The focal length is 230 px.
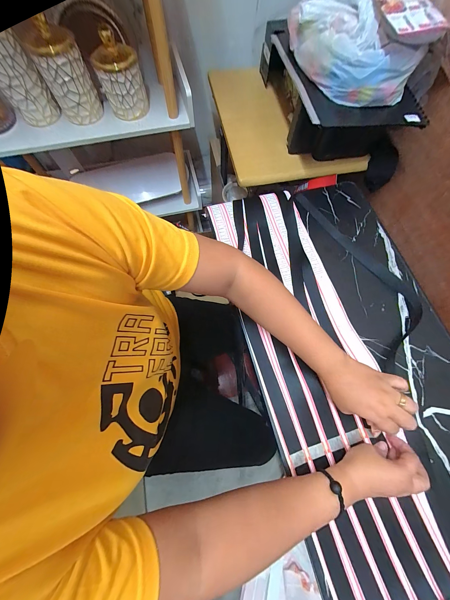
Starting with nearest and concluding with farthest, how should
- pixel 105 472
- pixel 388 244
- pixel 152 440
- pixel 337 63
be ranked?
1. pixel 105 472
2. pixel 152 440
3. pixel 337 63
4. pixel 388 244

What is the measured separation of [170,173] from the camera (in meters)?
0.847

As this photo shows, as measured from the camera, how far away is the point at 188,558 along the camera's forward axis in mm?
249

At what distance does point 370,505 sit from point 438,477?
0.400ft

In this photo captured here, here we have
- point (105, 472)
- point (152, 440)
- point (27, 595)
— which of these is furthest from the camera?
point (152, 440)

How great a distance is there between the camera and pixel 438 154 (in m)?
0.513

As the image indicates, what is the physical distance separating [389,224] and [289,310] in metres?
0.545

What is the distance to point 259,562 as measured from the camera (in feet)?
0.862

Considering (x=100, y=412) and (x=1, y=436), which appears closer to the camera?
(x=1, y=436)

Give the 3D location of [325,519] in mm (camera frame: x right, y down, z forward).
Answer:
(131, 286, 299)

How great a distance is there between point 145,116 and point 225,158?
0.831 feet

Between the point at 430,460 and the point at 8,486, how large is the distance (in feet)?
1.848

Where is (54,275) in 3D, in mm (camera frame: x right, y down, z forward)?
(-134, -19, 181)

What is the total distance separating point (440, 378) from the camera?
0.430 meters

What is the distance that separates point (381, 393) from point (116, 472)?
0.351m

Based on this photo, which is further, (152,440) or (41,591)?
(152,440)

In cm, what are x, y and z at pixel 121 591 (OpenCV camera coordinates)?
(-9.1, 25.8, 20.3)

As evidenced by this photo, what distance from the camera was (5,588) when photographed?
0.503 ft

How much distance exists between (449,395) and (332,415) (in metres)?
0.226

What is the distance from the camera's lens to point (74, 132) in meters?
0.657

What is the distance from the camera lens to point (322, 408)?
40.5 centimetres

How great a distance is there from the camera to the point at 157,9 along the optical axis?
51.6cm
